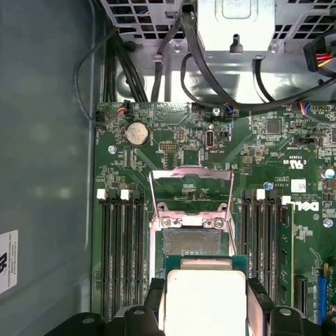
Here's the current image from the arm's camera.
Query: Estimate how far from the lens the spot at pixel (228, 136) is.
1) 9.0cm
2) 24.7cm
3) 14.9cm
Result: 2
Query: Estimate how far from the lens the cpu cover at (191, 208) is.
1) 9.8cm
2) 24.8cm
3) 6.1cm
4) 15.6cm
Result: 2
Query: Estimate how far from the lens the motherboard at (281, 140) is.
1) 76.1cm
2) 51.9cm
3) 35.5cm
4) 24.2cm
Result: 4
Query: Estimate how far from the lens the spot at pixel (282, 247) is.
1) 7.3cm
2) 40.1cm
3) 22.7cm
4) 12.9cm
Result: 3
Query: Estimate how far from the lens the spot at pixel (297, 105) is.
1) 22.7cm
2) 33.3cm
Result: 1
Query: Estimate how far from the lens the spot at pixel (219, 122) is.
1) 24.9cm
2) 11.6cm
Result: 1
